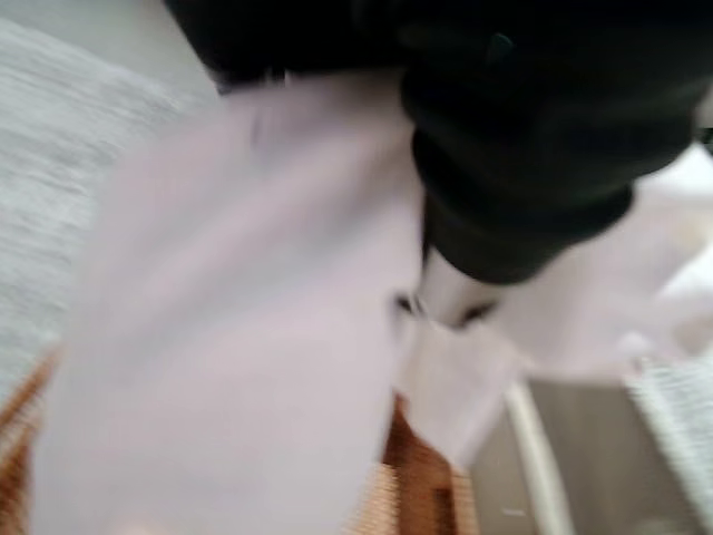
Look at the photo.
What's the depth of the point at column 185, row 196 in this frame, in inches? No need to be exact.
3
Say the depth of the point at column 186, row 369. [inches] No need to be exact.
3
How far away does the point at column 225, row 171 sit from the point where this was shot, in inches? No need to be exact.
3
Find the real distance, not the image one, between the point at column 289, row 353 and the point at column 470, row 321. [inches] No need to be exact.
2
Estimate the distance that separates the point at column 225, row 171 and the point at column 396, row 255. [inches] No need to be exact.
2
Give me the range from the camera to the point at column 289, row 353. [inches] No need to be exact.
3
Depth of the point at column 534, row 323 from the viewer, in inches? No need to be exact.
4
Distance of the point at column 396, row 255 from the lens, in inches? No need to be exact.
3
